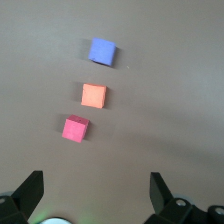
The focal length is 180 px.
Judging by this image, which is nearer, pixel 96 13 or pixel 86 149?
pixel 96 13

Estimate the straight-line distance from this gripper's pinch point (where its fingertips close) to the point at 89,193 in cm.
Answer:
53.5

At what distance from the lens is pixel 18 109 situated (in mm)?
591

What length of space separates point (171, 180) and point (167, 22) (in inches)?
19.63

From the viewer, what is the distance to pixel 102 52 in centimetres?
48.9

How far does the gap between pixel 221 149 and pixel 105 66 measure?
0.46m

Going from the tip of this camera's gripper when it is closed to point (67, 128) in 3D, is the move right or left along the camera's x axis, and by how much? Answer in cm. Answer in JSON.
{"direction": "left", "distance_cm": 11.9}

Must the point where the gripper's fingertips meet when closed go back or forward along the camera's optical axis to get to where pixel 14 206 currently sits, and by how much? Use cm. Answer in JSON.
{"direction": "back", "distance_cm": 6.0}

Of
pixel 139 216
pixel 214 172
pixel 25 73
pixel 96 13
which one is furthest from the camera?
pixel 139 216

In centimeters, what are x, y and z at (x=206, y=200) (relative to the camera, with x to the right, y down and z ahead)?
(32.8, 30.7, 62.5)

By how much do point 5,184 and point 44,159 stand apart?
19.0 centimetres

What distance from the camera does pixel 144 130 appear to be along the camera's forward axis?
0.59 meters

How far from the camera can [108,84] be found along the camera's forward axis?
1.844 ft

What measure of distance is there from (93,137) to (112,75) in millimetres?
209

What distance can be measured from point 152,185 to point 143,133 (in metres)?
0.45

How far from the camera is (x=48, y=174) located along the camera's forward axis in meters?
0.64

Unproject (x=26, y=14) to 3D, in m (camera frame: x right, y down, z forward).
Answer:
(-0.252, -0.289, 0.529)

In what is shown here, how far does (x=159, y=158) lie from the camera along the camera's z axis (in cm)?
60.3

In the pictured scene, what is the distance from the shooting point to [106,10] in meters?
0.52

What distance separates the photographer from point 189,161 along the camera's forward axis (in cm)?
60.0

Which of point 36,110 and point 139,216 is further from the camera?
point 139,216

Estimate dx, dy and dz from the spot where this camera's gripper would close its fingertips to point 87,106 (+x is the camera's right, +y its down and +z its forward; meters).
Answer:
(-0.065, -0.080, 0.416)

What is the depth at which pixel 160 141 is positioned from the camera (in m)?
0.59

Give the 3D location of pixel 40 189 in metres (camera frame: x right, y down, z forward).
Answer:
(-0.059, 0.064, 0.147)

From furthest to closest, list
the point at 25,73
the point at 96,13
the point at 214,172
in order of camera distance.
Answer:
the point at 214,172
the point at 25,73
the point at 96,13

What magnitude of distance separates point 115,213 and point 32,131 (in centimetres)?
41.8
